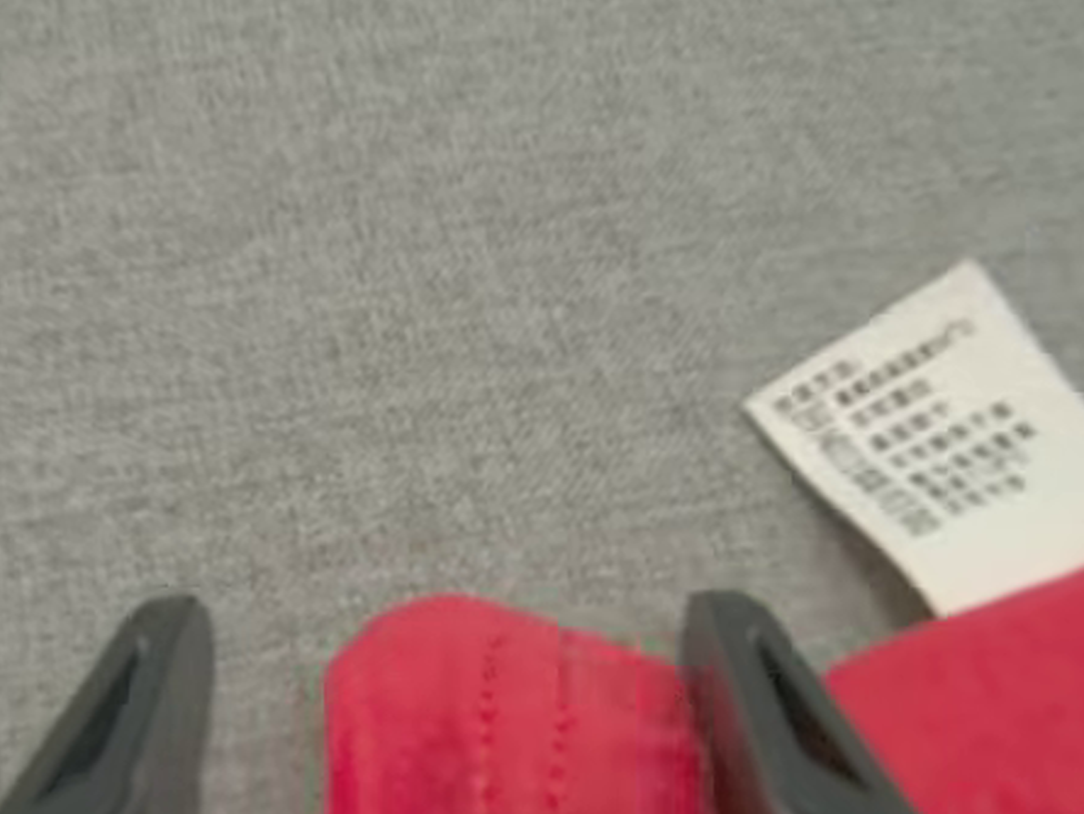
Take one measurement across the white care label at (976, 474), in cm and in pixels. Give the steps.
Real span ≈ 3.0 cm
Endpoints: (855, 332), (1061, 573)
Span in pixels = √((1061 - 855)² + (573 - 332)²) = 317 px
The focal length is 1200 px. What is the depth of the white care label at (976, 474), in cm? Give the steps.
Distance from the camera = focal length · real span / span in pixels = 1200 · 3.0 / 317 = 11.4 cm
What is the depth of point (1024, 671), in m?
0.101
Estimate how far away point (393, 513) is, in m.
0.109
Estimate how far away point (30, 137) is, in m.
0.129
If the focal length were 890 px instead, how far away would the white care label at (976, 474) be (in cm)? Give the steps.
Distance from the camera = focal length · real span / span in pixels = 890 · 3.0 / 317 = 8.4 cm
